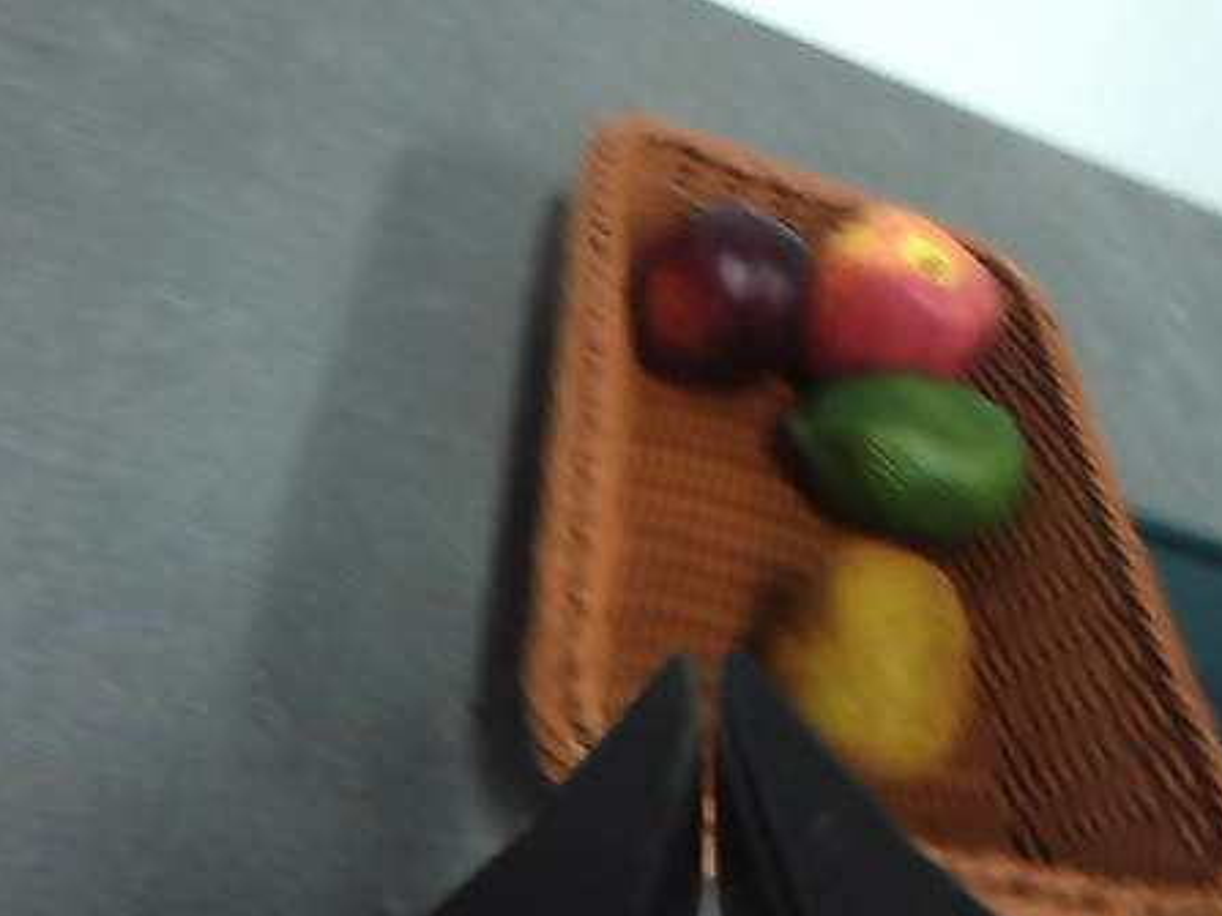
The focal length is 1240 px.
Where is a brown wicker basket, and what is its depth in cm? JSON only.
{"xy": [1086, 807], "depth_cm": 35.0}
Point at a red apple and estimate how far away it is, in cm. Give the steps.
Pixel: (903, 302)
Opposite edges: (813, 290), (1002, 294)
Apparent size = √((1002 - 813)² + (294 - 290)²) = 189 px
Physical size ≈ 6.7 cm
Depth = focal length · physical size / apparent size = 1240 · 6.7 / 189 = 44.0 cm
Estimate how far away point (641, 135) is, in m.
0.448
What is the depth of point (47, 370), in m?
0.338
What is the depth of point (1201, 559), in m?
0.519
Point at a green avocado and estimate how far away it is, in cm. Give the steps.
Pixel: (911, 458)
Opposite edges: (796, 458), (1026, 458)
Apparent size = 1026 - 796 = 230 px
Physical size ≈ 7.6 cm
Depth = focal length · physical size / apparent size = 1240 · 7.6 / 230 = 41.0 cm
